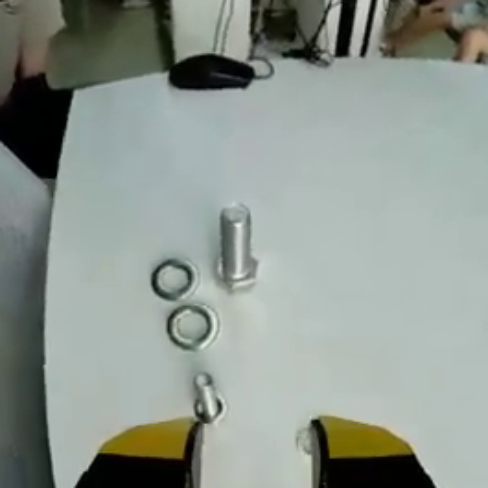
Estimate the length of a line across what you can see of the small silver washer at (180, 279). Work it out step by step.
Physical size ≈ 3.5 cm
Edge pixels: (151, 279), (197, 279)
Apparent size = 197 - 151 = 46 px
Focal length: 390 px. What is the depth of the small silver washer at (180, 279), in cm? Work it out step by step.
Distance = focal length × physical size / apparent size = 390 × 3.5 / 46 = 29.7 cm
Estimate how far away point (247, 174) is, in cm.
36.9
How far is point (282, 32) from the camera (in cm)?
239.8
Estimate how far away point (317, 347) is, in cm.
25.7
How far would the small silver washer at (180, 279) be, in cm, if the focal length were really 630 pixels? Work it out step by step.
Distance = focal length × physical size / apparent size = 630 × 3.5 / 46 = 47.9 cm
